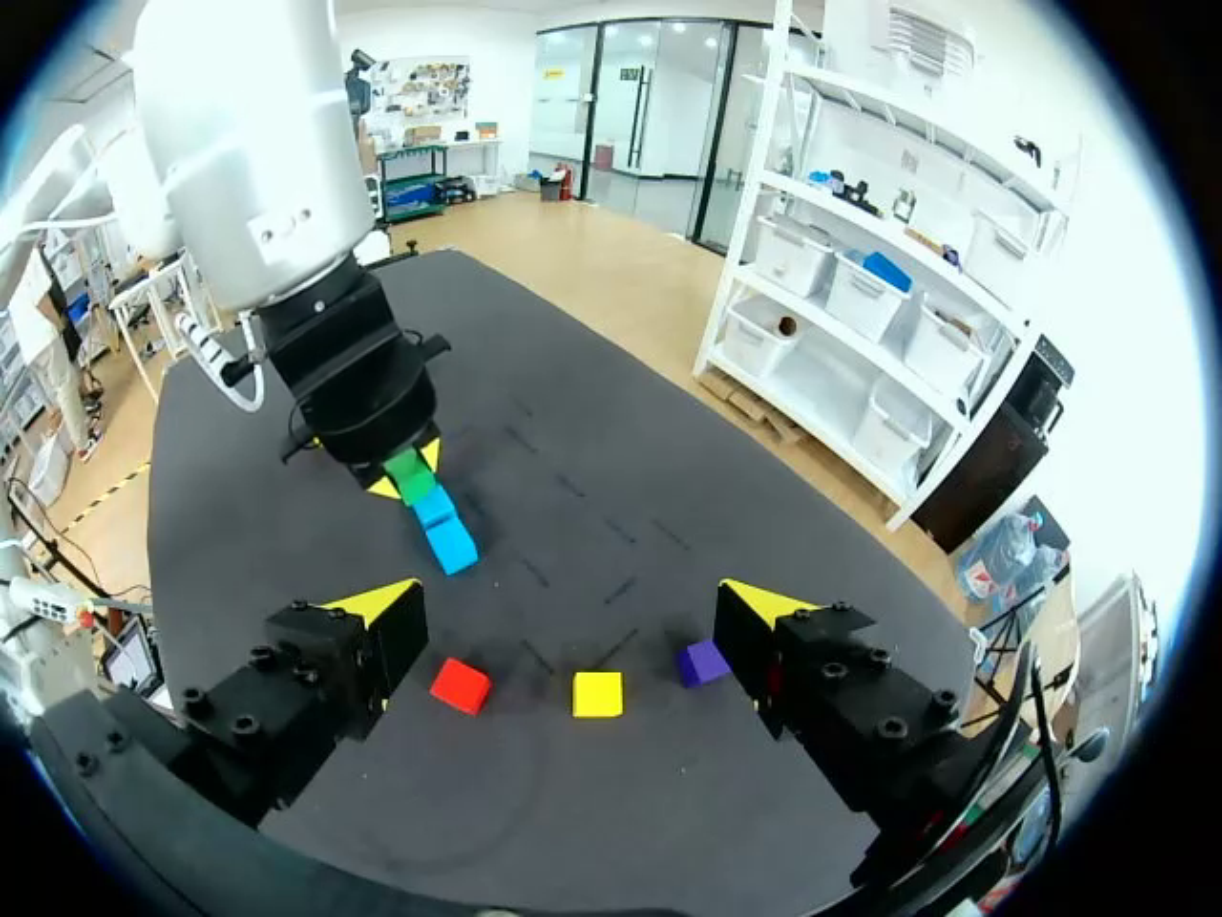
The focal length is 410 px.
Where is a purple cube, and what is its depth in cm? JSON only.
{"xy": [701, 663], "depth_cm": 24.7}
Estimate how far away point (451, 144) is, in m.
2.796
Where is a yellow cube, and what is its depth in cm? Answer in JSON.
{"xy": [596, 688], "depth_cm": 23.3}
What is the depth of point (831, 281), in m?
1.207
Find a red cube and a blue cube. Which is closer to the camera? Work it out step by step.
Red cube: pixel (461, 686), depth ≈ 22.3 cm
Blue cube: pixel (451, 543), depth ≈ 29.9 cm
Comparison: 22.3 < 29.9
Closer to the camera: red cube
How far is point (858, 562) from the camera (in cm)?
34.5
